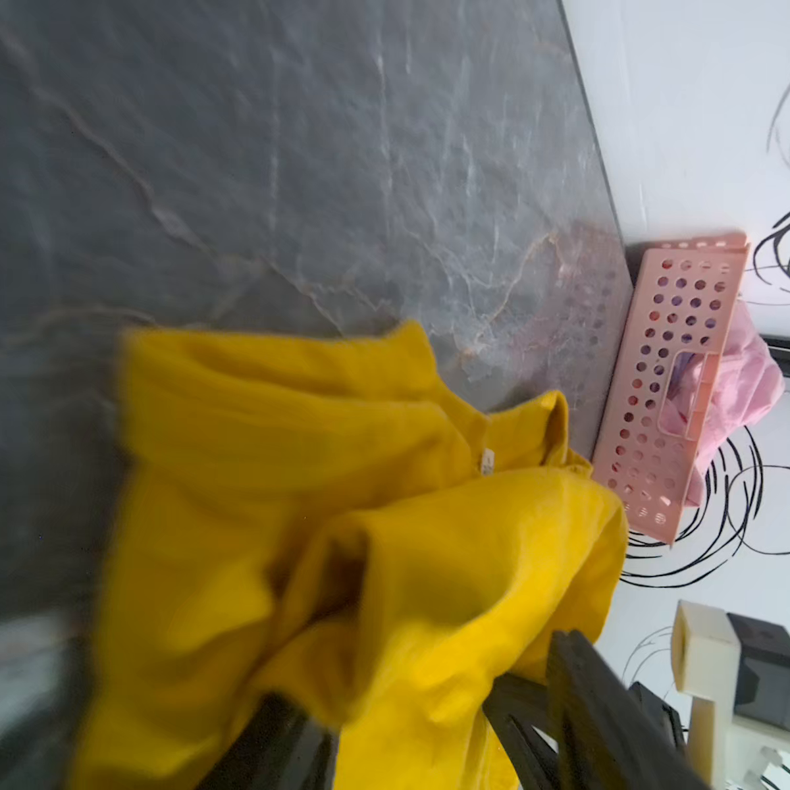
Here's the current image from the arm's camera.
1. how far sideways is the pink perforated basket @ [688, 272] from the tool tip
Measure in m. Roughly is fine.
right 0.21 metres
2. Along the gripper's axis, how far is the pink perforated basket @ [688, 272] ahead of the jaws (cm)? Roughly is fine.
approx. 32 centimetres
